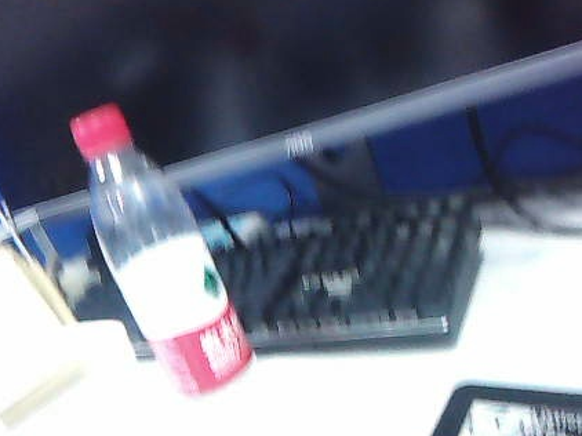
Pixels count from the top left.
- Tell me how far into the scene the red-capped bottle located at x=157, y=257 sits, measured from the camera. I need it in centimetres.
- Roughly 39 cm.
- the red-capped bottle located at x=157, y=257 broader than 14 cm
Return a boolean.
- False
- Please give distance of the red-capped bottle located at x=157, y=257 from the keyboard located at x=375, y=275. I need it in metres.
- Roughly 0.17 m.
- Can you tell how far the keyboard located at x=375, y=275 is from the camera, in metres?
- Roughly 0.47 m.
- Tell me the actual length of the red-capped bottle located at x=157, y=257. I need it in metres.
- Roughly 0.19 m.
